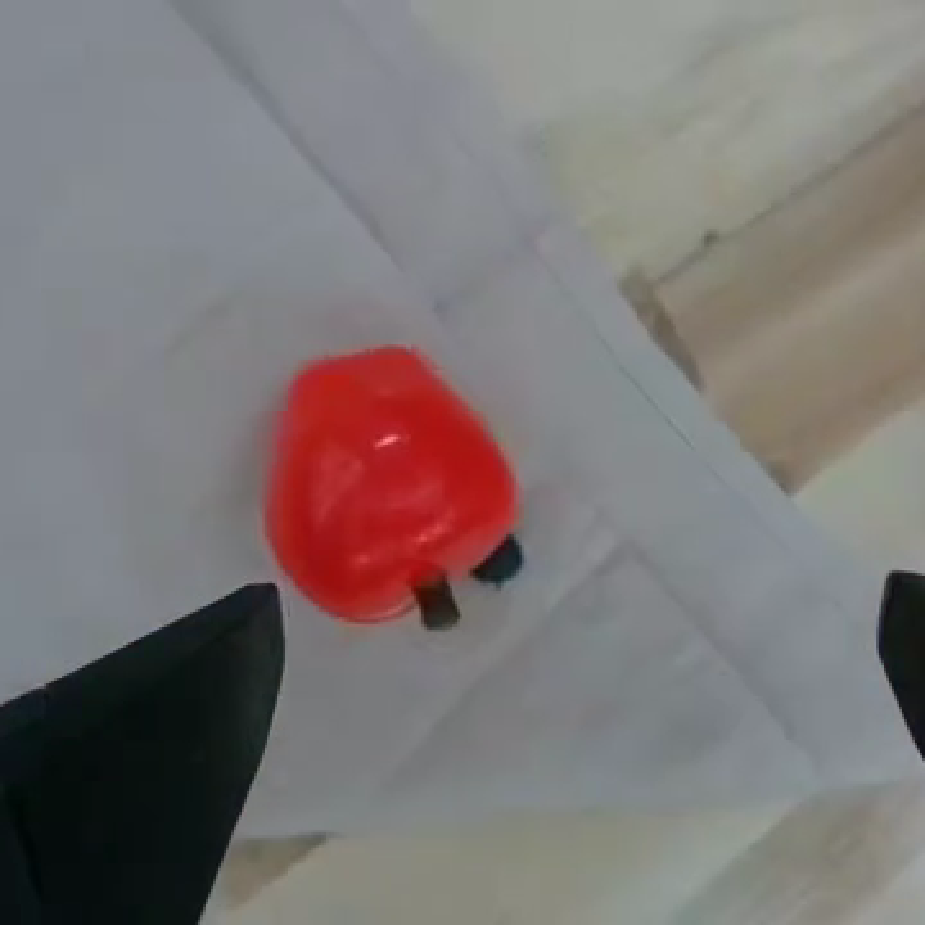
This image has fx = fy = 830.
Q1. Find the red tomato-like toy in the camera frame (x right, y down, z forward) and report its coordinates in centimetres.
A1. (-2.3, 1.1, 16.9)

